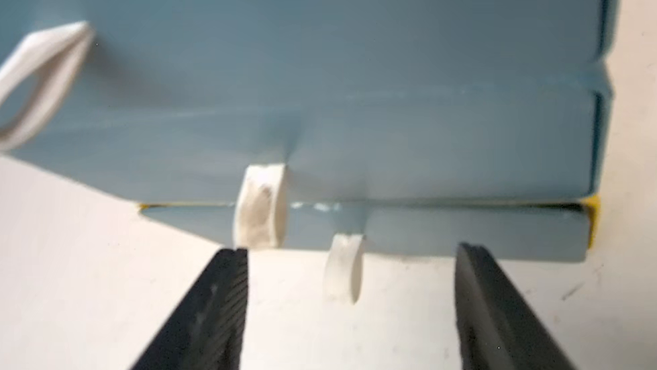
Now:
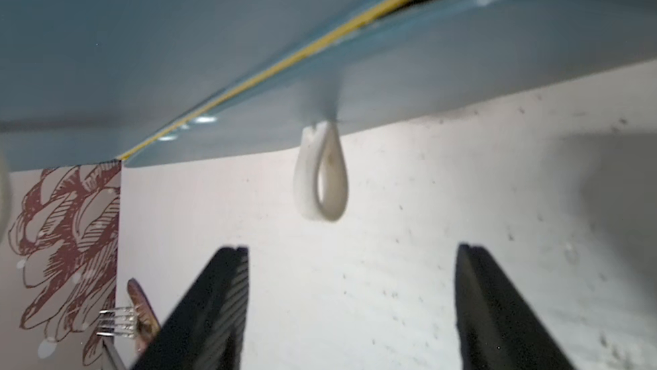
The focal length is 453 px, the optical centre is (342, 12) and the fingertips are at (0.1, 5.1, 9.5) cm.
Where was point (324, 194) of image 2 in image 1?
[350, 284]
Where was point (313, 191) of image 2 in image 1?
[347, 280]
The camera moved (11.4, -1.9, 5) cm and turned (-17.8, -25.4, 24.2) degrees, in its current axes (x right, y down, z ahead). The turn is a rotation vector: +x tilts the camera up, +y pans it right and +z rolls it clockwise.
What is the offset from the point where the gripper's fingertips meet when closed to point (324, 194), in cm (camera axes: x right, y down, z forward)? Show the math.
Match in image 1: (350, 284)
Lens distortion: small
Without the rotation = (350, 284) rotated by (17.8, 25.4, -24.2) degrees = (639, 77)
Disparity in x = 639 − 324 = 315 px
Pixels from centre = 639 − 342 = 297 px
Depth = (focal length × move right − pixels from centre × move ahead) ÷ disparity = (453 × 11.4 − 297 × 5) ÷ 315 = (5164.2 − 1485) ÷ 315 = 3679.2 ÷ 315 = 11.7 cm
Right of the camera ≈ -0.5 cm
Down from the camera ≈ 4.4 cm
Offset = (right, down, depth) − fingertips = (-0.5, 4.4, 11.7) − (0.1, 5.1, 9.5) = (-0.6, -0.7, 2.2) cm
Between the fingers? no
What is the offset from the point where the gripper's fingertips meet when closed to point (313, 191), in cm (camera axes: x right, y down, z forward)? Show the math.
Match in image 1: (347, 280)
Lens distortion: small
Without the rotation = (347, 280) rotated by (17.8, 25.4, -24.2) degrees = (634, 74)
Disparity in x = 634 − 313 = 321 px
Pixels from centre = 634 − 342 = 292 px
Depth = (focal length × move right − pixels from centre × move ahead) ÷ disparity = (453 × 11.4 − 292 × 5) ÷ 321 = (5164.2 − 1460) ÷ 321 = 3704.2 ÷ 321 = 11.5 cm
Right of the camera ≈ -0.8 cm
Down from the camera ≈ 4.3 cm
Offset = (right, down, depth) − fingertips = (-0.8, 4.3, 11.5) − (0.1, 5.1, 9.5) = (-0.9, -0.8, 2.0) cm
Between the fingers? no
